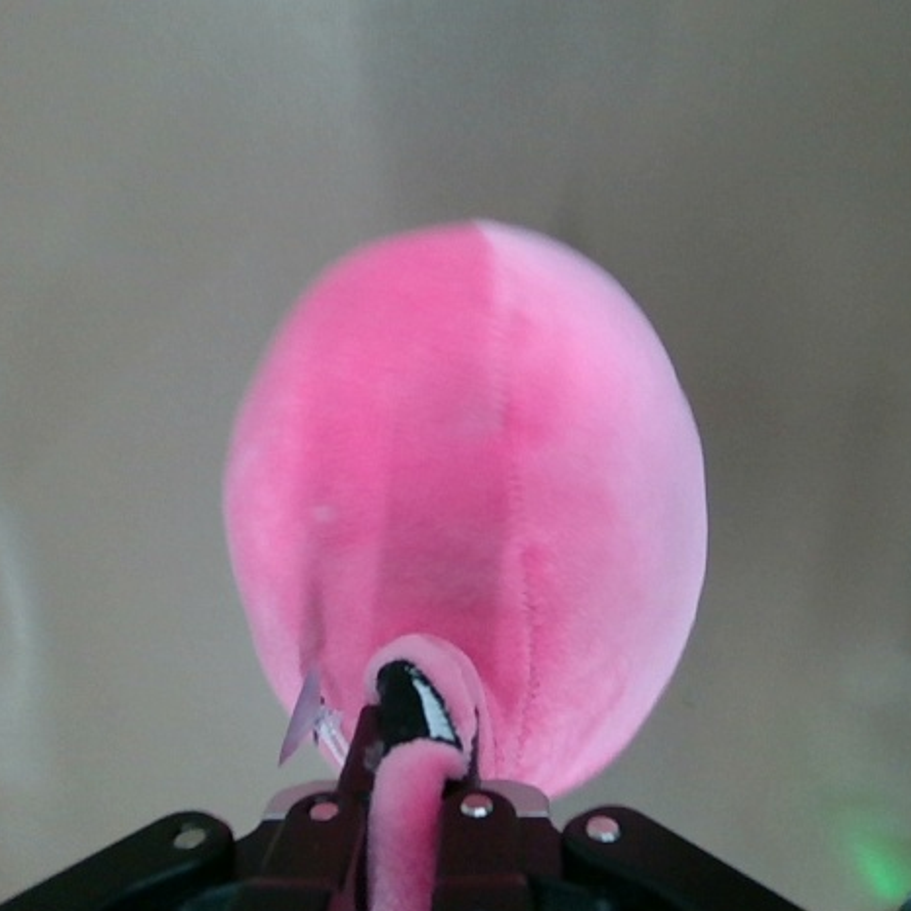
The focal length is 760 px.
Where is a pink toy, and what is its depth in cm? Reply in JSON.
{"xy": [466, 497], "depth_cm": 18.2}
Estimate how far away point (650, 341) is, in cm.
22.1
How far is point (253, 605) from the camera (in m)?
0.187
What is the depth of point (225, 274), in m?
0.485
